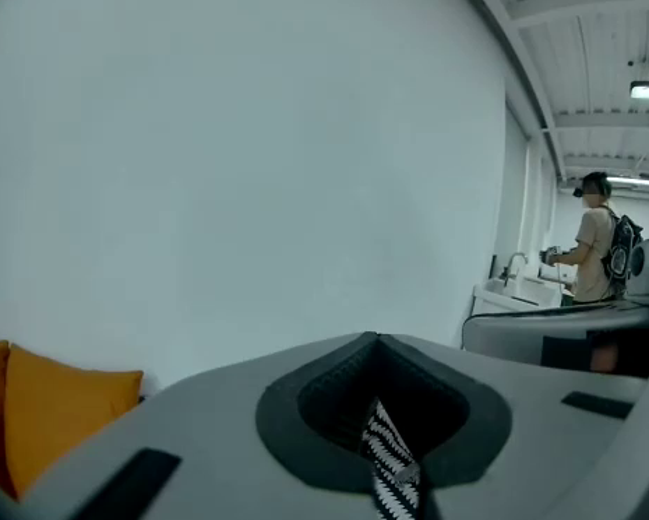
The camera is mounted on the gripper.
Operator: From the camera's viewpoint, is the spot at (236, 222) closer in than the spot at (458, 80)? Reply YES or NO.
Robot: YES.
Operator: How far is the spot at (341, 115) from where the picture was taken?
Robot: I'd estimate 49.1 cm.
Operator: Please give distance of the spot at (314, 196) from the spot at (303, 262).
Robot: Approximately 17.4 cm.
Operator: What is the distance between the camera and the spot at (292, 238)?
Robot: Depth: 53.8 cm.
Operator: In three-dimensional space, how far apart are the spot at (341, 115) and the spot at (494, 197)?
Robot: ~117.1 cm
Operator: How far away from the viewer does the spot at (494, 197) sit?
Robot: Approximately 102.6 cm.
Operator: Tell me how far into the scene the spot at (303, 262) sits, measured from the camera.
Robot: About 56.8 cm.
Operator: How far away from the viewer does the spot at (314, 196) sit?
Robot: That's 53.1 cm.
